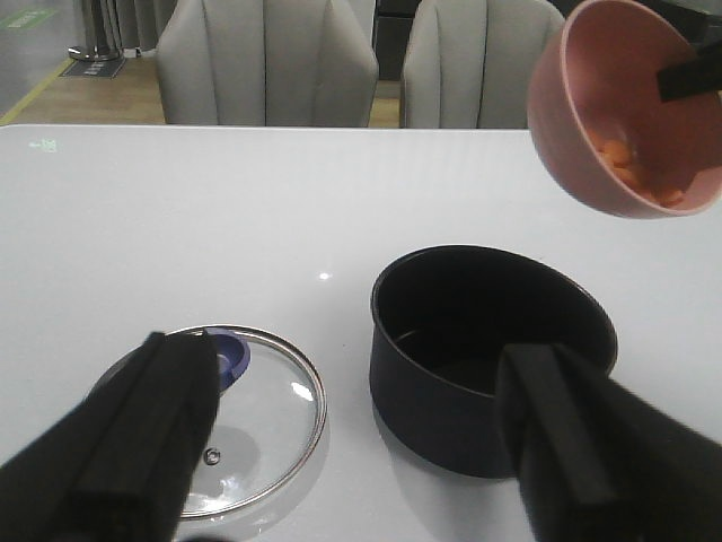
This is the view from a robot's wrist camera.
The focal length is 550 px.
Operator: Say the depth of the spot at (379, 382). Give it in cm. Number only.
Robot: 39.5
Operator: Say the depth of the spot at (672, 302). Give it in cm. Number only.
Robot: 56.4
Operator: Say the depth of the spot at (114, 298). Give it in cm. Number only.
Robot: 50.9
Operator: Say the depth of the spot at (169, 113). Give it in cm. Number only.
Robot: 120.5
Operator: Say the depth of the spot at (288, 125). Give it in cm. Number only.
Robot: 134.1
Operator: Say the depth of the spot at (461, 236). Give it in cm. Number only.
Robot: 65.0
